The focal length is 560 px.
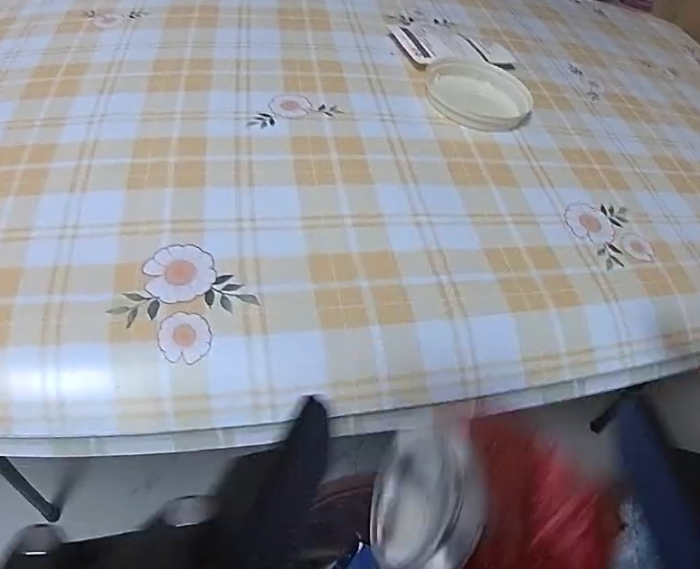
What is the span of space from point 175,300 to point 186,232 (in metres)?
0.05

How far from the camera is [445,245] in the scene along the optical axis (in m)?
0.33

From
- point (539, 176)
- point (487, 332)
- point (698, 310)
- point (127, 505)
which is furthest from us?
point (127, 505)

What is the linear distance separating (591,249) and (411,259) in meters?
0.13

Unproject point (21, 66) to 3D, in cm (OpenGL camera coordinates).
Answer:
(-28.4, 17.0, -38.0)

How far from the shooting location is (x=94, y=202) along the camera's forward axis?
1.002ft

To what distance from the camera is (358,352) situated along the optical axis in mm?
274

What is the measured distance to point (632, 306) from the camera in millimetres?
317

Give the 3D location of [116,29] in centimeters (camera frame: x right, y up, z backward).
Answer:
(-21.9, 21.7, -42.9)

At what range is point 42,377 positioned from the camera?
9.40 inches

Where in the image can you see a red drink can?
(502,539)

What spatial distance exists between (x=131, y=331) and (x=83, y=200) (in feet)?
0.33

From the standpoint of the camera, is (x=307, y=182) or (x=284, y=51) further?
(x=284, y=51)

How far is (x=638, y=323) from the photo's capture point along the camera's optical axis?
1.026 feet

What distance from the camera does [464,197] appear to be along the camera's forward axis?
1.170ft

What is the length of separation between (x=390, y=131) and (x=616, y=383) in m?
0.23

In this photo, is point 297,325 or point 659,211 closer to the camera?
point 297,325

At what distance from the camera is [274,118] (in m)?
0.38
